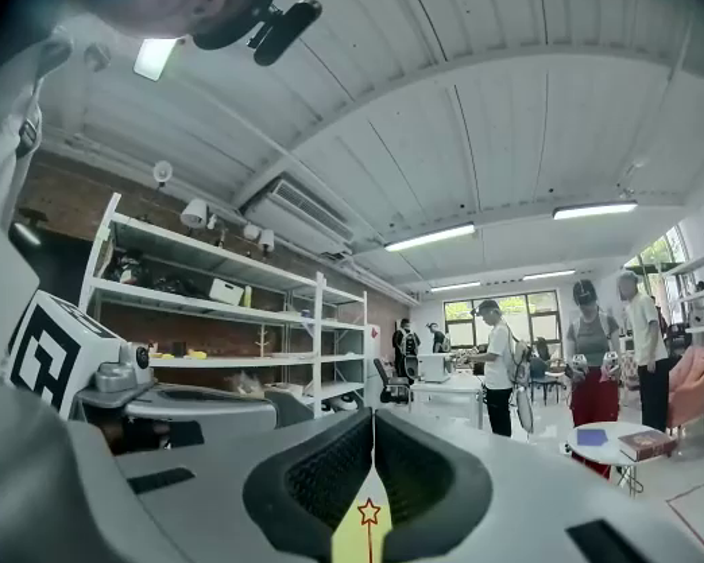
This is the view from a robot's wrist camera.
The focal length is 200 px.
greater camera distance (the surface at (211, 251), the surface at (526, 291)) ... The surface at (526, 291).
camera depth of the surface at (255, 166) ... 2.07m.
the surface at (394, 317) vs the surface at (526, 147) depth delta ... 4.21m.
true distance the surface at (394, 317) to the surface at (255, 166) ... 4.86m.
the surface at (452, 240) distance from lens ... 3.38m.
